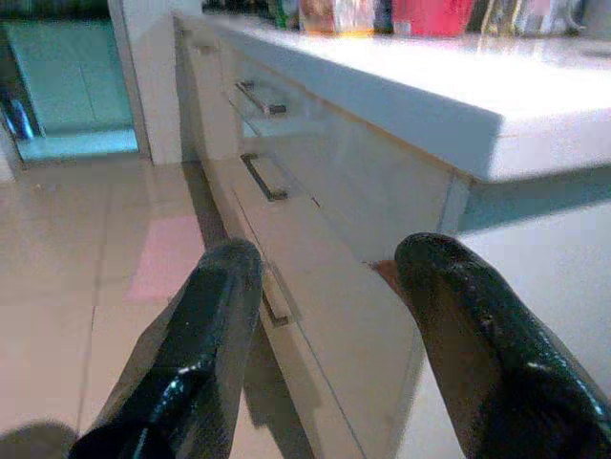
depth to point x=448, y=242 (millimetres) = 89
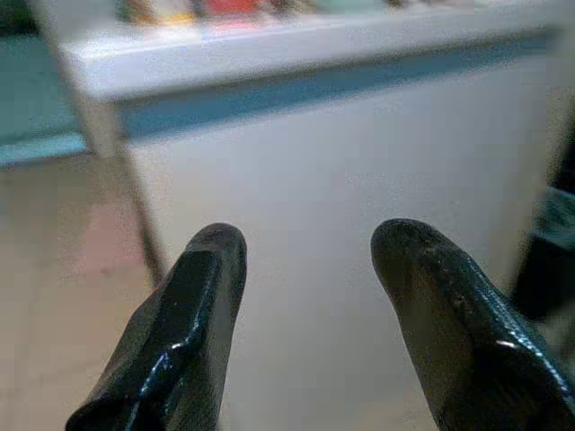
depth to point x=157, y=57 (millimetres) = 291
